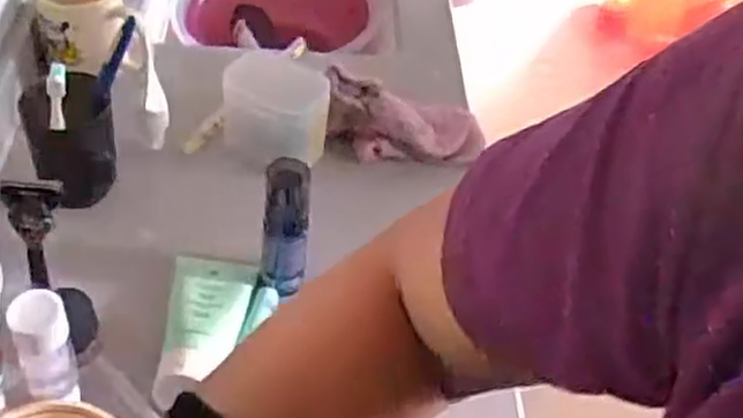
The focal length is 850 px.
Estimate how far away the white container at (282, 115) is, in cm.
72.7
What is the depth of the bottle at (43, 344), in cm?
52.5
